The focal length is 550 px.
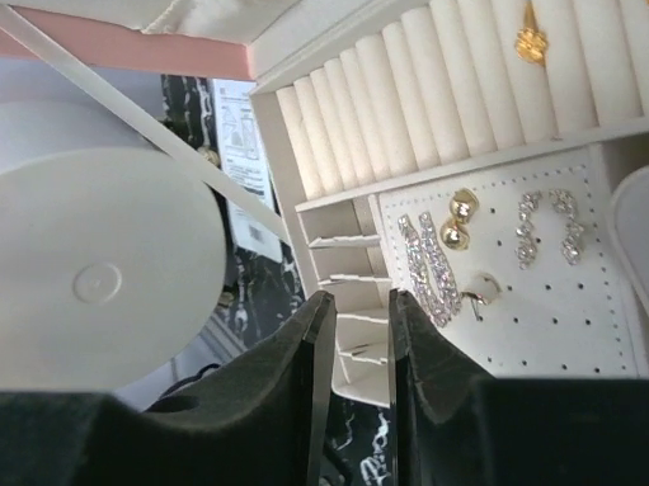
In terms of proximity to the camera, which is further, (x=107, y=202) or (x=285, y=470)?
(x=107, y=202)

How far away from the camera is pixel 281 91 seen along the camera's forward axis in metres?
0.282

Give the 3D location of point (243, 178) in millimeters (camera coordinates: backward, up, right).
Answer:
(-483, 56, -68)

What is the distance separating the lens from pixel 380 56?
22.2cm

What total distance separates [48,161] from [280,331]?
0.368m

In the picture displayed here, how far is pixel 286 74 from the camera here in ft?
0.857

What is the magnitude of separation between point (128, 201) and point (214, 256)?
0.336 feet

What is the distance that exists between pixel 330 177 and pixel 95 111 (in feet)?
1.247

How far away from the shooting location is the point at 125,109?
24.9 cm

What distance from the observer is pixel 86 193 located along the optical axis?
1.453 ft

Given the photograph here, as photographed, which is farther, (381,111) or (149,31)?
(149,31)

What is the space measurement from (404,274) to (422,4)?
0.107 m

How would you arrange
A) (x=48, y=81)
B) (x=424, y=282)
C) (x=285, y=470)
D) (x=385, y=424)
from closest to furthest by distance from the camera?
(x=285, y=470), (x=424, y=282), (x=385, y=424), (x=48, y=81)

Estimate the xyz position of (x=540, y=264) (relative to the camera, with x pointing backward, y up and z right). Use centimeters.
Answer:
(-17.7, -0.7, 7.2)

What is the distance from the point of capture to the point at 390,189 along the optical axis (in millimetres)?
231

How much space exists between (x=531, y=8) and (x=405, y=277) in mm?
116

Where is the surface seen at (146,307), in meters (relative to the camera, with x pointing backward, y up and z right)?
(-0.509, -0.057, -0.156)

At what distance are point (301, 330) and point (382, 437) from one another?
35.3 centimetres

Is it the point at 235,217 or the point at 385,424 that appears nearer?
the point at 385,424

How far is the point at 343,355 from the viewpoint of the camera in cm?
29.6

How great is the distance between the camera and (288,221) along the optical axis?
0.941 feet

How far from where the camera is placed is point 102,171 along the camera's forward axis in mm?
445

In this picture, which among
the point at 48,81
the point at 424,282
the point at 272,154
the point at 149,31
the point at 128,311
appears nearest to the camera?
the point at 424,282
